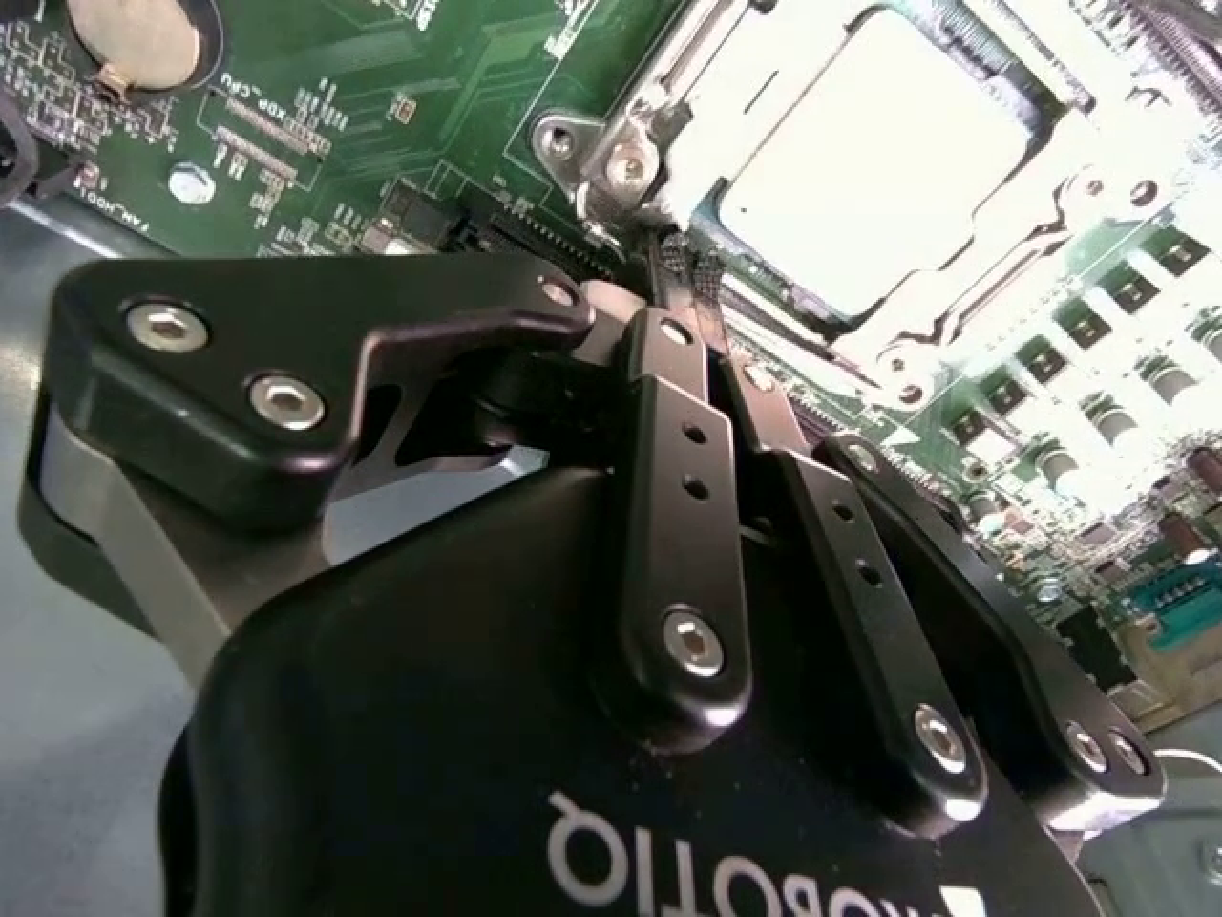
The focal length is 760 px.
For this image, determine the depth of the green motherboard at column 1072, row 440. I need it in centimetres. 17.7 cm from the camera.
